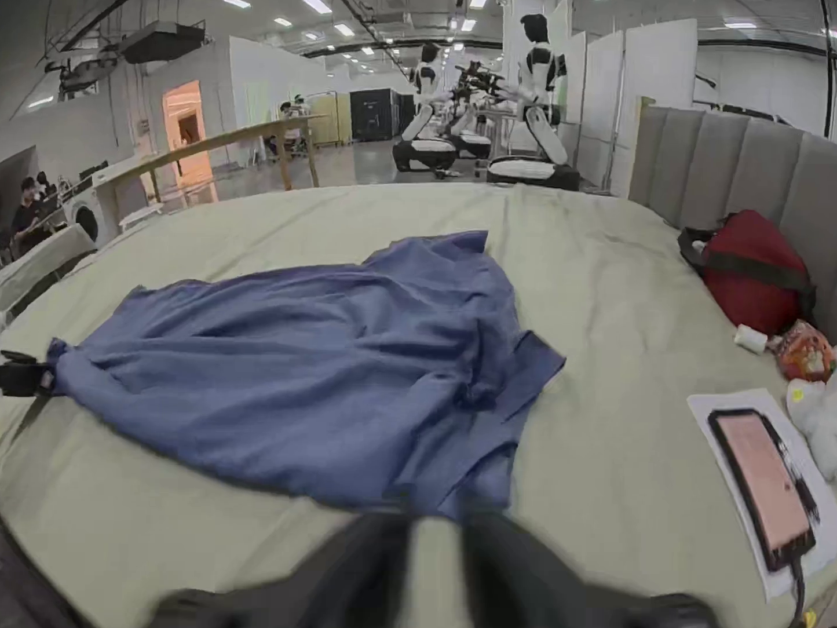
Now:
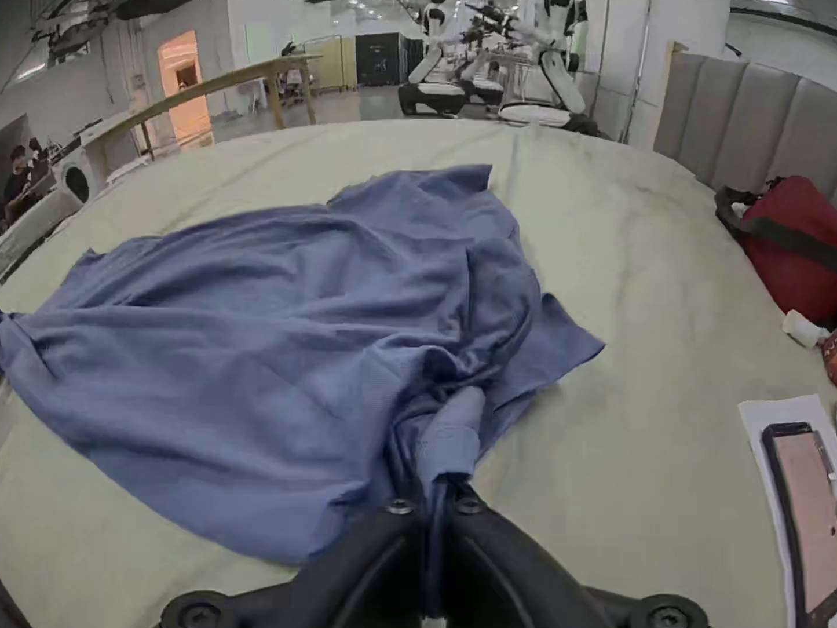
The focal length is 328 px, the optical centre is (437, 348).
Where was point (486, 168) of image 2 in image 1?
[483, 233]
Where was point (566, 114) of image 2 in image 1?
[550, 166]
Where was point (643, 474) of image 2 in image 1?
[609, 442]
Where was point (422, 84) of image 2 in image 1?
[415, 142]
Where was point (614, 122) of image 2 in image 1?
[596, 168]
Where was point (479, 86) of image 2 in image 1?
[468, 141]
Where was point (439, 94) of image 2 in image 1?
[431, 150]
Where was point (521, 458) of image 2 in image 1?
[522, 433]
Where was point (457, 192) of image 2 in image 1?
[461, 253]
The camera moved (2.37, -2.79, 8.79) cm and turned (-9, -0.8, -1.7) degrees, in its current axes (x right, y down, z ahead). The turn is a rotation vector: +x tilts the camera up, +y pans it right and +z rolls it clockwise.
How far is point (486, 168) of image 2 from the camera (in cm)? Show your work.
Same point in image 1: (483, 233)
Lens distortion: too large to triangulate
Estimated depth ≈ 36.3 cm
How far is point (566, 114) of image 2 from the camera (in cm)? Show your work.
Same point in image 1: (550, 166)
Lens distortion: too large to triangulate
Estimated depth ≈ 174.2 cm
